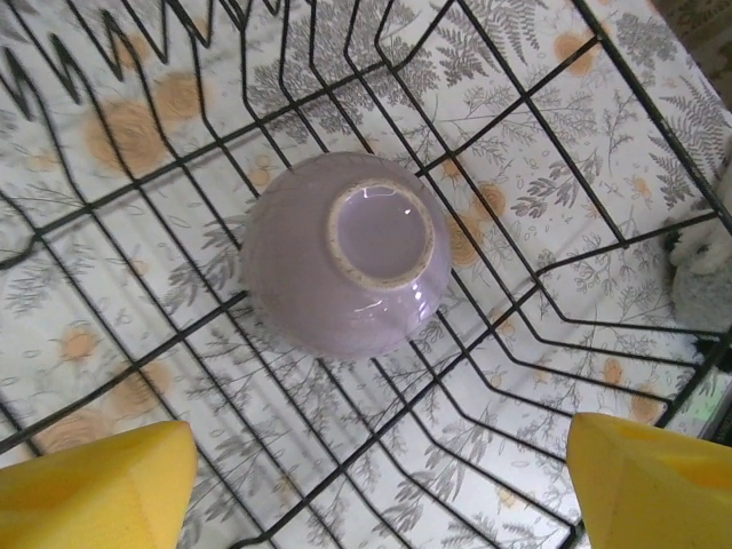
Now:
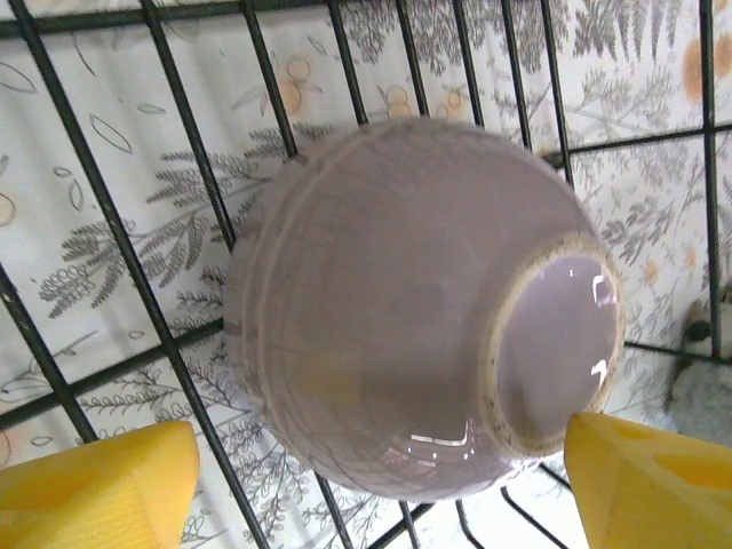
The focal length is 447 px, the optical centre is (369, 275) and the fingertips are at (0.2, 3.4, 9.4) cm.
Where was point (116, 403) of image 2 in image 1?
[210, 355]
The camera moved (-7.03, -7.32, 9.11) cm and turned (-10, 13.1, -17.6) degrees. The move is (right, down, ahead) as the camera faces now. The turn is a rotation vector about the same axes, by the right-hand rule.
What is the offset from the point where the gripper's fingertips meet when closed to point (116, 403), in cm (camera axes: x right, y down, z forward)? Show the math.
Match in image 1: (210, 355)
Lens distortion: small
Corrected for the turn = (210, 355) rotated by (10, -13.1, 17.6) degrees = (78, 208)
Disparity in y = 208 - 403 = -195 px
Pixels from centre = 208 - 275 = -67 px
Depth = (focal length × move down - pixels from centre × move ahead) / disparity = (447 × (-7.32) - (-67) × 9.11) / (-195) = (-3272.04 - (-610.37)) / (-195) = -2661.67 / (-195) = 13.6 cm
Right of the camera = (x - centre x) × depth / focal length = (116 - 369) × 13.6 / 447 = -7.7 cm
Down from the camera = (y - centre y) × depth / focal length = (403 - 275) × 13.6 / 447 = 3.9 cm
Offset = (right, down, depth) - fingertips = (-7.7, 3.9, 13.6) - (0.2, 3.4, 9.4) = (-7.9, 0.5, 4.2) cm
Between the fingers? no
